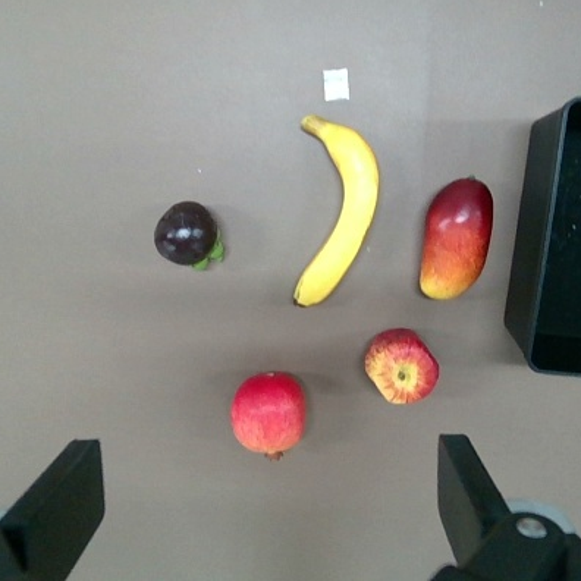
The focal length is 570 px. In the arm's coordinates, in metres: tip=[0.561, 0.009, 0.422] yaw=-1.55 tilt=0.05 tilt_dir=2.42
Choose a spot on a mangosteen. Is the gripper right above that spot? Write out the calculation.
Mangosteen: pixel (188, 234)
Going straight down, the gripper lands at: (315, 242)
Offset right in the image ≈ -0.117 m
Offset up in the image ≈ 0.018 m
Image right, in the arm's axes = (cos(yaw), sin(yaw)) = (cos(-1.55), sin(-1.55)) = (0.021, -1.000)
Image up, in the arm's axes = (-sin(yaw), cos(yaw)) = (1.000, 0.021)
Move = offset right × image right + offset up × image up = -0.117 × (0.021, -1.000) + 0.018 × (1.000, 0.021) = (0.016, 0.117) m
Goal = tip + move = (0.561, 0.009) + (0.016, 0.117) = (0.577, 0.126) m
Distance to move = √(0.016² + 0.117²) = 0.118 m
Lined up (within 0.02 m)? 0.118 ≥ 0.02, so no
